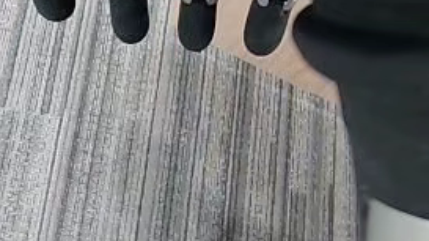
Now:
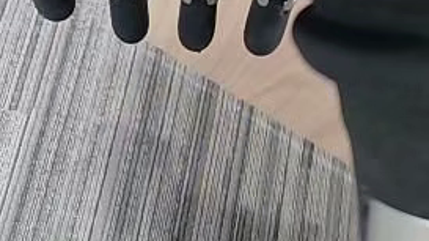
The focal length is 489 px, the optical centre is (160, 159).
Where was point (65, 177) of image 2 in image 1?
[104, 177]
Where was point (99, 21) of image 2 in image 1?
hidden
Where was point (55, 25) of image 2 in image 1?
[78, 23]
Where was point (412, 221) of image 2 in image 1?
on the gripper
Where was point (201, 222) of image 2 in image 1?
[251, 212]
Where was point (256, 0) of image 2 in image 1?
on the gripper
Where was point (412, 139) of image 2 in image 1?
on the gripper
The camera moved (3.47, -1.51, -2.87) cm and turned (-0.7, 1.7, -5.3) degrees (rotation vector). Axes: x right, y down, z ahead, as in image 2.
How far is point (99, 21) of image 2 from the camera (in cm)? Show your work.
Same point in image 1: hidden, so can't triangulate
Depth ≈ 68.3 cm
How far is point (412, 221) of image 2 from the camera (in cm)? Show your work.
Same point in image 1: it moves with the camera, so can't triangulate
Depth ≈ 7.3 cm
